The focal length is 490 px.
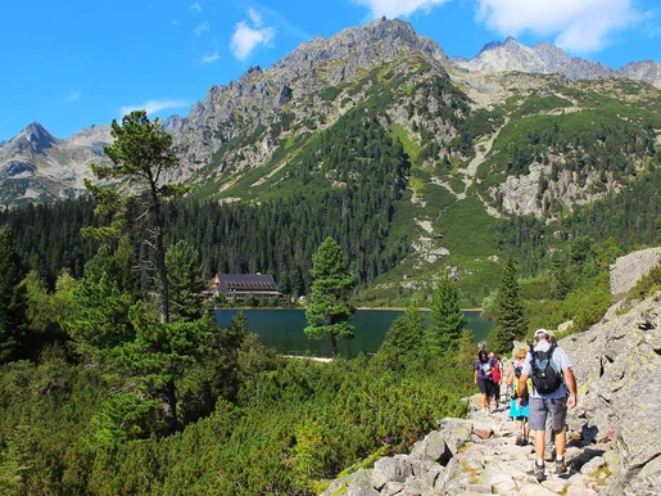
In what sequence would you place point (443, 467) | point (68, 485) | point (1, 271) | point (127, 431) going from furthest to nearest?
point (1, 271), point (127, 431), point (68, 485), point (443, 467)

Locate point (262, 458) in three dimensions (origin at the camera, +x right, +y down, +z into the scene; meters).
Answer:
(-1.60, 4.94, 11.64)

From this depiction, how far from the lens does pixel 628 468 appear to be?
7070 mm

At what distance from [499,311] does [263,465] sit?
39572mm

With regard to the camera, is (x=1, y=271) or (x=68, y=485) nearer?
(x=68, y=485)

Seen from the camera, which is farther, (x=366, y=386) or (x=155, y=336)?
(x=155, y=336)

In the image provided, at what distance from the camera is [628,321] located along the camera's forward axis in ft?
54.4

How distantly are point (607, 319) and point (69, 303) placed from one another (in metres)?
37.5

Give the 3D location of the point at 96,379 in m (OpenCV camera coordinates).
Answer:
(-12.00, 6.76, 25.51)

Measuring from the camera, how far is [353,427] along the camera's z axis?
12.0 m

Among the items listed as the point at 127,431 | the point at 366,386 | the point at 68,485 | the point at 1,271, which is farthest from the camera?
the point at 1,271

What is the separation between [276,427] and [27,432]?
705 centimetres

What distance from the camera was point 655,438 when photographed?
24.8 feet

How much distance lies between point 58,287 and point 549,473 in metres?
62.5

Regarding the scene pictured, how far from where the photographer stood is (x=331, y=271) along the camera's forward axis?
39.6 meters

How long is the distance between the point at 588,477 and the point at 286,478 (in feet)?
19.4

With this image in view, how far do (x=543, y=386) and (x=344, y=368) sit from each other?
19.6 meters

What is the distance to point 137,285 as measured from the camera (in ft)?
149

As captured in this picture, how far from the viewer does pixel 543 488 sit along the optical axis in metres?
7.91

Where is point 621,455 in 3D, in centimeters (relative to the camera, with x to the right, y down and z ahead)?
(475, 338, 799)

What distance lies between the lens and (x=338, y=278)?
39.6 metres

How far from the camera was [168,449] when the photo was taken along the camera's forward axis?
15.8 metres

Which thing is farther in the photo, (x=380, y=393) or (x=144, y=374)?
(x=144, y=374)
